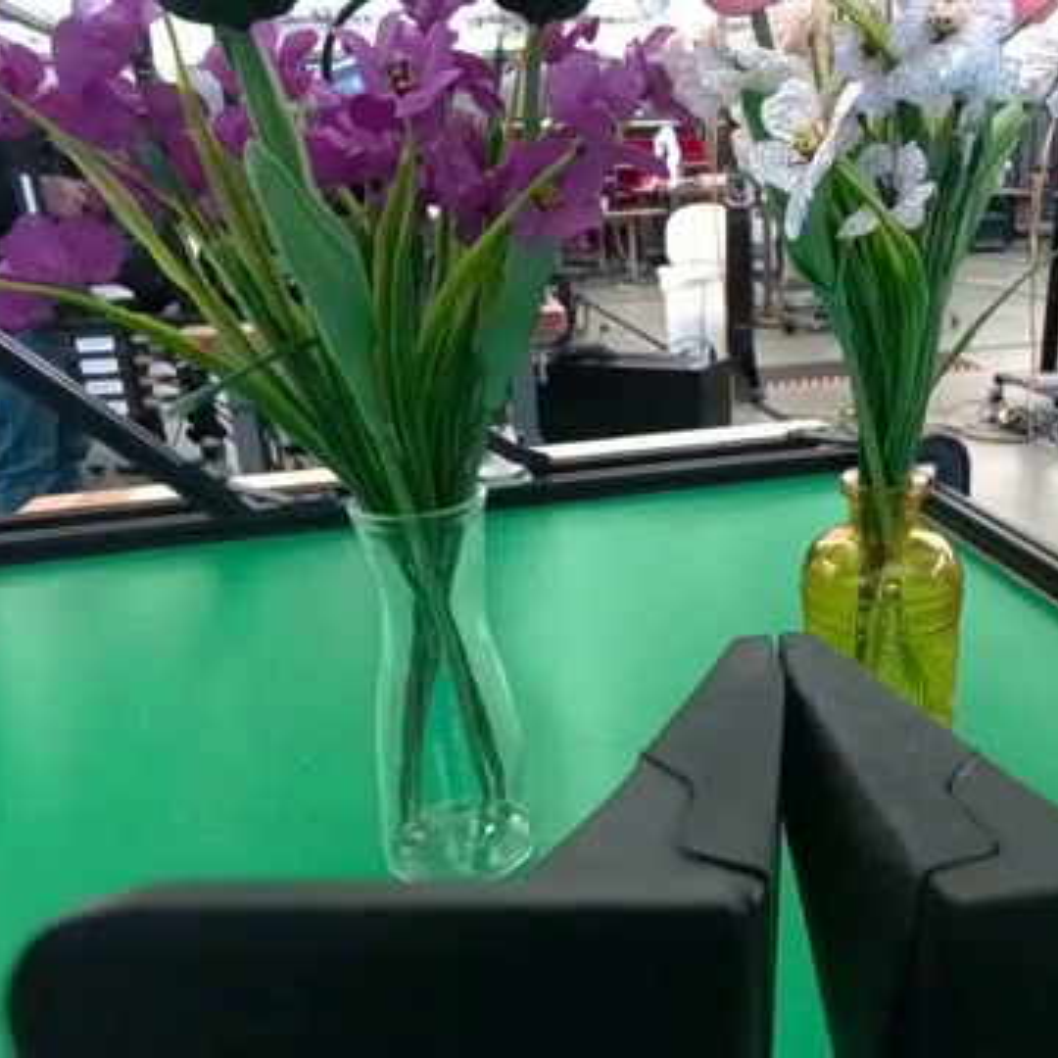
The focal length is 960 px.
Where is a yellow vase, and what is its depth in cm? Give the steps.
Position in the image: (883, 574)
Endpoints: (804, 590), (960, 603)
Apparent span = sqrt((960 - 804)^2 + (603 - 590)^2) = 157 px
Physical span ≈ 6.2 cm
Depth = focal length * physical span / apparent span = 960 * 6.2 / 157 = 37.9 cm
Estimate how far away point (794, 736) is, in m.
0.088
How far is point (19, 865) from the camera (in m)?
0.386
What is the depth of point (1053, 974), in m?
0.043
